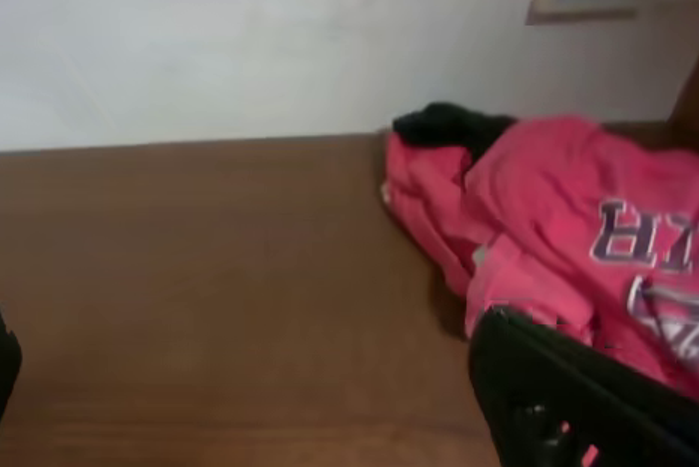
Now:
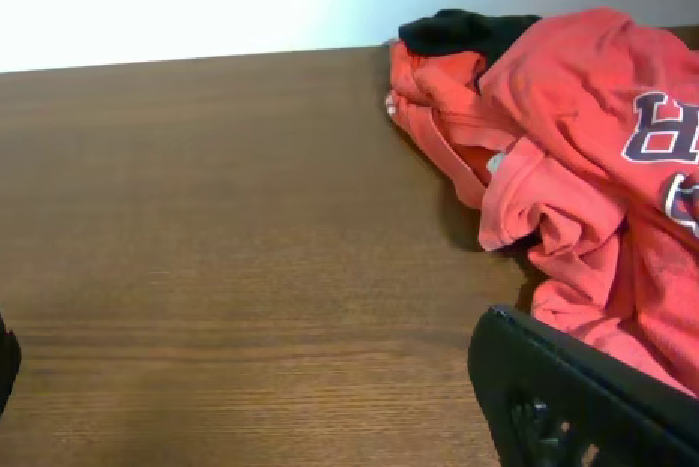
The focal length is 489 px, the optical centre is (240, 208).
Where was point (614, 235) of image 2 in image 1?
[586, 327]
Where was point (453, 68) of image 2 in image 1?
[442, 162]
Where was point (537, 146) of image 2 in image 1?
[516, 243]
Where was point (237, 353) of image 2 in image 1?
[242, 435]
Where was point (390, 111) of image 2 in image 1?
[386, 199]
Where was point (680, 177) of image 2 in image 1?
[639, 279]
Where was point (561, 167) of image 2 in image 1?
[538, 263]
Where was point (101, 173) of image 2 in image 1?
[117, 253]
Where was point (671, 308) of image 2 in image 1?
hidden
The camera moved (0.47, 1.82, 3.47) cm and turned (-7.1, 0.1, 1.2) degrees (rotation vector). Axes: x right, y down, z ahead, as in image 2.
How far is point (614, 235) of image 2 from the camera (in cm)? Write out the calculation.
In image 1: (586, 327)
Lens distortion: small
Corrected for the turn = (586, 327) rotated by (7.1, -0.1, -1.2) degrees = (579, 257)
Parallax in x = 579 - 614 = -35 px
Pixels from centre = 579 - 240 = 339 px
Depth = (focal length * move right - pixels from centre * move ahead) / parallax = (489 * 0.47 - 339 * 3.47) / (-35) = (229.83 - 1176.33) / (-35) = -946.5 / (-35) = 27.0 cm
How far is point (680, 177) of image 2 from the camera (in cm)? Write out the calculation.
In image 1: (639, 279)
Lens distortion: small
Corrected for the turn = (639, 279) rotated by (7.1, -0.1, -1.2) degrees = (635, 210)
Parallax in x = 635 - 680 = -45 px
Pixels from centre = 635 - 240 = 395 px
Depth = (focal length * move right - pixels from centre * move ahead) / parallax = (489 * 0.47 - 395 * 3.47) / (-45) = (229.83 - 1370.65) / (-45) = -1140.82 / (-45) = 25.4 cm
